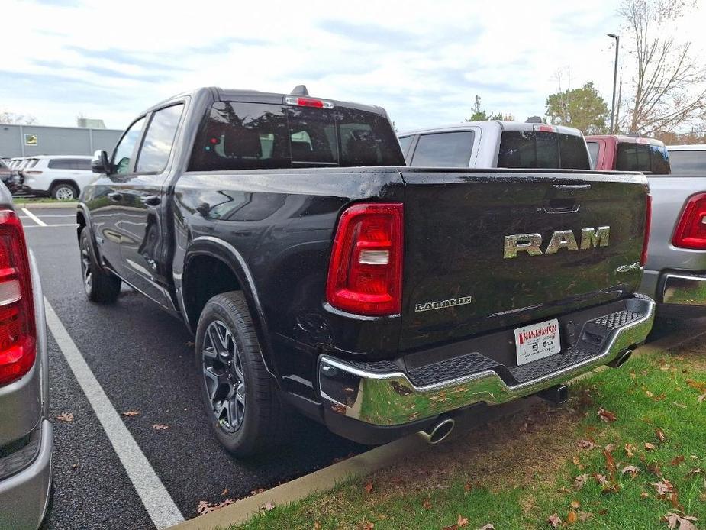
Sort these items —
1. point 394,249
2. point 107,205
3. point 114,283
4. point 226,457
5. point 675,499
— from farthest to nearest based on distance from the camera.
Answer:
point 114,283 > point 107,205 > point 226,457 > point 675,499 > point 394,249

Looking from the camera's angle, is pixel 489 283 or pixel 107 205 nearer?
pixel 489 283

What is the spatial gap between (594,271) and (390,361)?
143 cm

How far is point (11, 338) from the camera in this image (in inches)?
64.9

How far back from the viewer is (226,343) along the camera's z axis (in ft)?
10.1

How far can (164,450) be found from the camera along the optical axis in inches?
125

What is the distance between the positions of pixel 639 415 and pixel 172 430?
2.89m

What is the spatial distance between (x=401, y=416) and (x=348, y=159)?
2578mm

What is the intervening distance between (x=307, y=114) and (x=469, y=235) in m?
2.14

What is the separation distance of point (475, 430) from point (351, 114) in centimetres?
251

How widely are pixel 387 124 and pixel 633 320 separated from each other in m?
2.52

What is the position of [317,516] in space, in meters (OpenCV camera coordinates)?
(-0.16, 1.14, 2.49)

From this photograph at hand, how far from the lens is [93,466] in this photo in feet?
9.77

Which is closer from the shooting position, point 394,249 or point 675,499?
point 394,249

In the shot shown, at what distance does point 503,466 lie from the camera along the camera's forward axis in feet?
9.62

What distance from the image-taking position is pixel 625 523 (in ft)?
8.07

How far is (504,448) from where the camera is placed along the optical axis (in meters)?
3.10

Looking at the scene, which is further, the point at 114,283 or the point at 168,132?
the point at 114,283

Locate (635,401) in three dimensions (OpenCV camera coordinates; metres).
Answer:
(1.85, 0.89, 3.62)

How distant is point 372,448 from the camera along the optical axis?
10.6ft

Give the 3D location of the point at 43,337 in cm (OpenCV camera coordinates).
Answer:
(-113, 26, 201)

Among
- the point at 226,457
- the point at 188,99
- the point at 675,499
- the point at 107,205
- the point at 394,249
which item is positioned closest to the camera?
the point at 394,249

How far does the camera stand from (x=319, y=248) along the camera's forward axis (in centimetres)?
222
